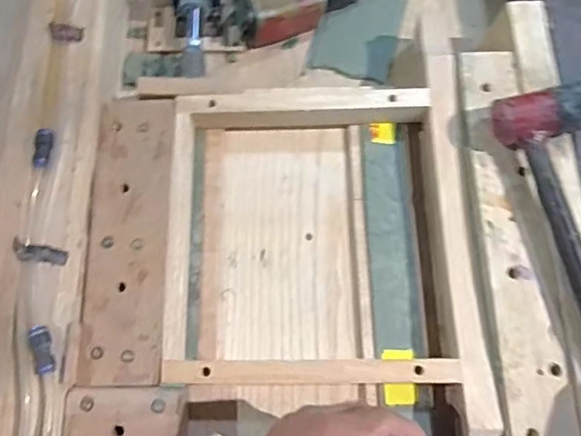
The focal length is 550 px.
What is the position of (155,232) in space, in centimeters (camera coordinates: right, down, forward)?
(-13.4, 1.4, 53.7)

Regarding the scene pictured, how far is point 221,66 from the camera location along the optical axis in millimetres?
662

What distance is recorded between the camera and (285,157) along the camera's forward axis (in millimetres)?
622

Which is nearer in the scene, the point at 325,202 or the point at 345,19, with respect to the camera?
the point at 325,202

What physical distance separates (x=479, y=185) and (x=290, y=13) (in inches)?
11.13

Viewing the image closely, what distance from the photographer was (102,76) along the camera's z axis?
0.576 meters

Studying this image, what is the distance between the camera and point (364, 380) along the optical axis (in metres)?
0.526

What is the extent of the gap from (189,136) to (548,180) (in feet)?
1.168

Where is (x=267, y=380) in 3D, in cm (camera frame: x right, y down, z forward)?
(-2.2, 14.9, 52.4)

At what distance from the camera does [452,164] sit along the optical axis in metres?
0.562

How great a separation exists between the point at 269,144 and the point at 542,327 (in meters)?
0.323

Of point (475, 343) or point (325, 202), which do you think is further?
point (325, 202)

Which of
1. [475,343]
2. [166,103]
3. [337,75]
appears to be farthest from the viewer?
[337,75]

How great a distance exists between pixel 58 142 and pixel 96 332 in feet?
0.628

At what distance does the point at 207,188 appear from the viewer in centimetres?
59.8

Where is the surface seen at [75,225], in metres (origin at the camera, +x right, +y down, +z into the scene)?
(-0.210, 0.008, 0.525)

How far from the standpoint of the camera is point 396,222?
0.586 metres

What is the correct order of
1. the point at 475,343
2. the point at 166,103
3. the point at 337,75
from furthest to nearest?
the point at 337,75 → the point at 166,103 → the point at 475,343

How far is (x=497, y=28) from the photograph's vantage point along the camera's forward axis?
670 mm

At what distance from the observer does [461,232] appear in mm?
548

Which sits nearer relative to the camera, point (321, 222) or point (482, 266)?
point (482, 266)

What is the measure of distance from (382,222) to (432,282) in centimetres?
8.6

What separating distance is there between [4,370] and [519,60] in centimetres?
58.4
